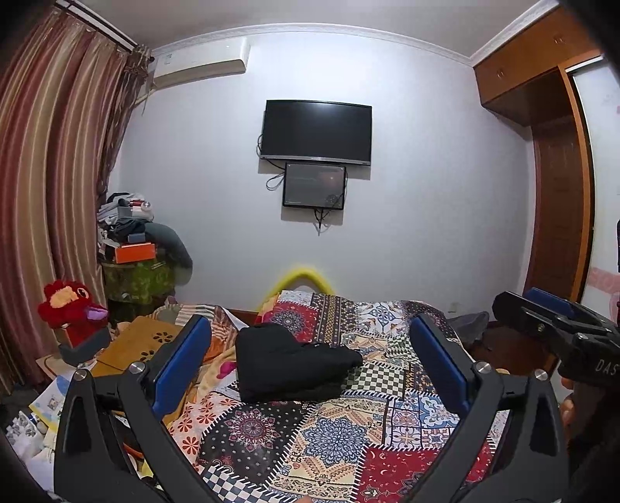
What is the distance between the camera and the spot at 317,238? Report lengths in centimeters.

161.0

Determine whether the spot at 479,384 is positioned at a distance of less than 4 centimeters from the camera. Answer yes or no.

no

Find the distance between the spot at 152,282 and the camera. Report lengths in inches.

51.3

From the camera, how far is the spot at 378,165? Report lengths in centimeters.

151.6

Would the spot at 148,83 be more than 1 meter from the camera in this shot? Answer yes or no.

yes

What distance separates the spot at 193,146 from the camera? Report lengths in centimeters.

149.2

